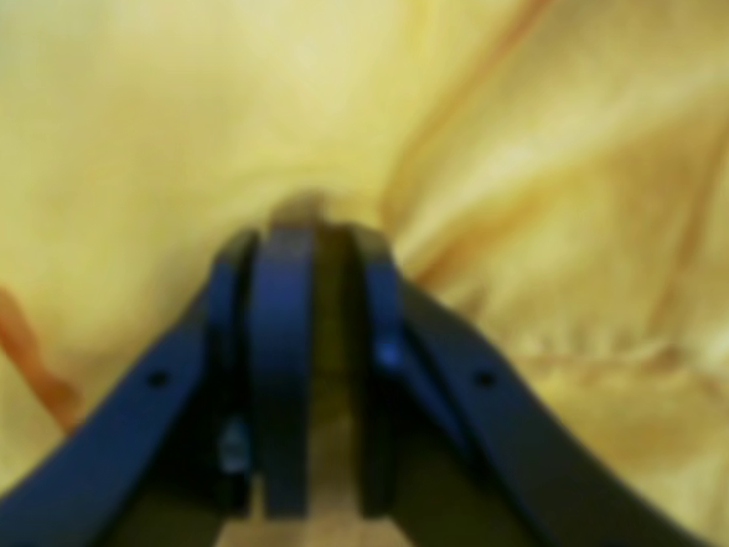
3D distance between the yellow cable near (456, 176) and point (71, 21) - Can't see any yellow cable.
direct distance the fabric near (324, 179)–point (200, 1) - 4 cm.
